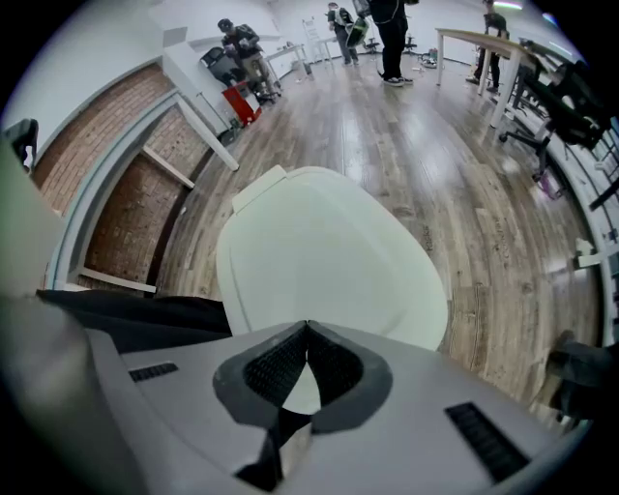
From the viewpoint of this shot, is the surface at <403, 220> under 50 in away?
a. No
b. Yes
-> b. Yes
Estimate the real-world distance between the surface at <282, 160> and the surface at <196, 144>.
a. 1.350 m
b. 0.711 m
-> a. 1.350 m
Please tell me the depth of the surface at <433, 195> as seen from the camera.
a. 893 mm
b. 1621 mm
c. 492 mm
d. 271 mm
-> c. 492 mm
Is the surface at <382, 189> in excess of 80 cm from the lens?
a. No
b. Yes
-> a. No
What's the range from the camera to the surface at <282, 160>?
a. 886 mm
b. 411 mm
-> a. 886 mm
